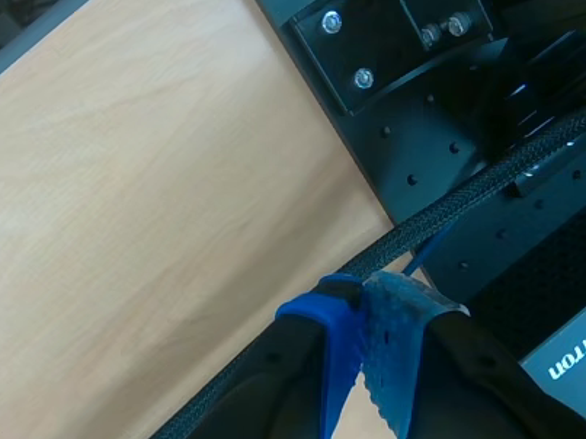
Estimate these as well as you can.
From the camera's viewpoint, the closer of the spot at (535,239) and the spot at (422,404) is the spot at (422,404).
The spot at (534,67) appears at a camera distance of 0.261 meters.
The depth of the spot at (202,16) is 0.282 meters.
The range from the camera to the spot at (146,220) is 0.285 meters.
